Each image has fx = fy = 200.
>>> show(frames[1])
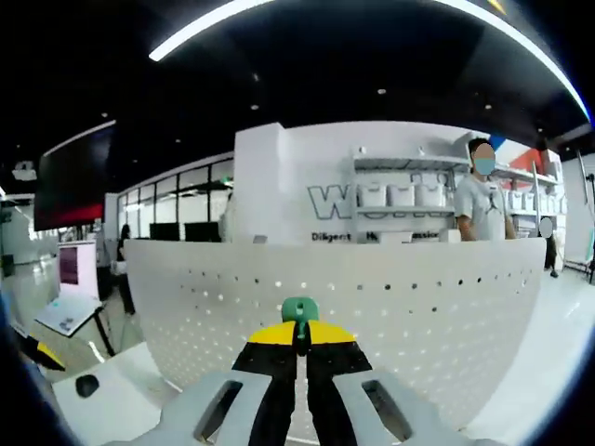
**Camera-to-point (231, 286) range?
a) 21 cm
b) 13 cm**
a) 21 cm

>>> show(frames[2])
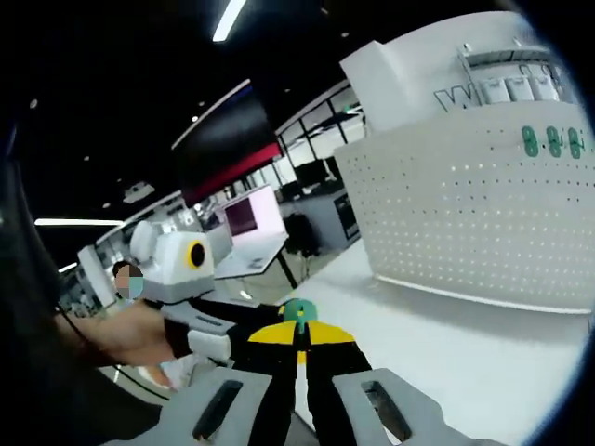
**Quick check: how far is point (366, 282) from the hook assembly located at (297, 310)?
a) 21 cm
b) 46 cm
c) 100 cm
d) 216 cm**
b) 46 cm

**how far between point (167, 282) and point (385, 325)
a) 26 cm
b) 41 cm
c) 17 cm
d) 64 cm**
b) 41 cm

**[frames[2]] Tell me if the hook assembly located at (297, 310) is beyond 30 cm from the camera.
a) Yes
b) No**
b) No

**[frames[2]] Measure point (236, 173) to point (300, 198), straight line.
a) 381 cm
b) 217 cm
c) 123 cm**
b) 217 cm

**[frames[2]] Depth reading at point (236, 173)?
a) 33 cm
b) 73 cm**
b) 73 cm

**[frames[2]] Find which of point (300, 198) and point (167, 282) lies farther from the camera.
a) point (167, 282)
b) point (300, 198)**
b) point (300, 198)

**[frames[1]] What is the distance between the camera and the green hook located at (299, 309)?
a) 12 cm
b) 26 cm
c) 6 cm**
a) 12 cm

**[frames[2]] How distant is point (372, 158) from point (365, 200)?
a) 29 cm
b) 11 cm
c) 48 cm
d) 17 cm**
b) 11 cm

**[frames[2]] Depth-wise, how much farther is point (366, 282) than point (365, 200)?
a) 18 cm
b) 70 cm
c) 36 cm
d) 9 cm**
d) 9 cm

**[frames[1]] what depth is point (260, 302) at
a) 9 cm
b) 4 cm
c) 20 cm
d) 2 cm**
c) 20 cm

